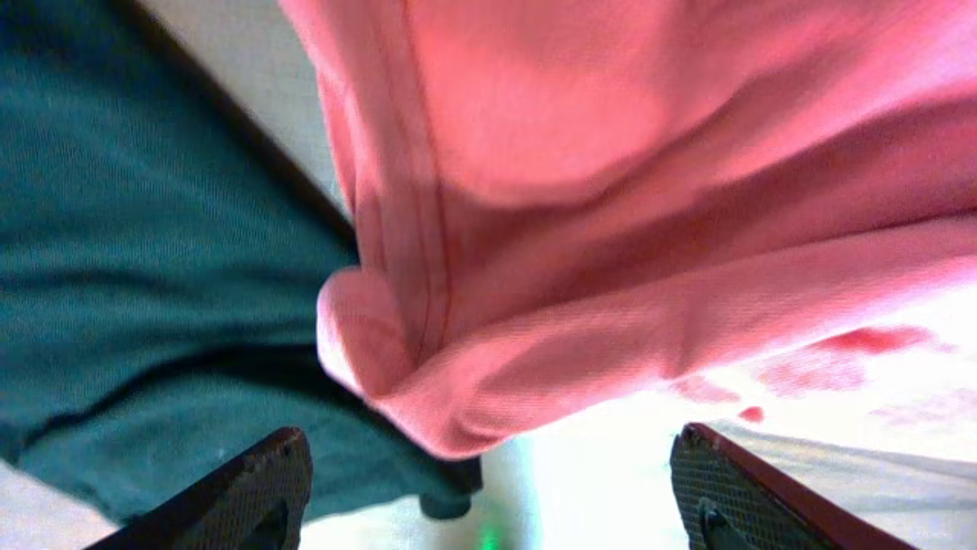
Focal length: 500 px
Is the dark cloth at 171,257 located at the right of the gripper, in this picture? (Y/N)
N
The red cloth at 660,181 sideways from the fingers: how far? Round it. Spell it out.
right by five centimetres
Up or down in the image to point at the red cloth at 660,181?
up
Please tell me the depth of the red cloth at 660,181 as seen from the camera. Round it. Spell it out.
fourteen centimetres
What's the camera's distance to the dark cloth at 171,257? Round it. Spell it out.
seventeen centimetres
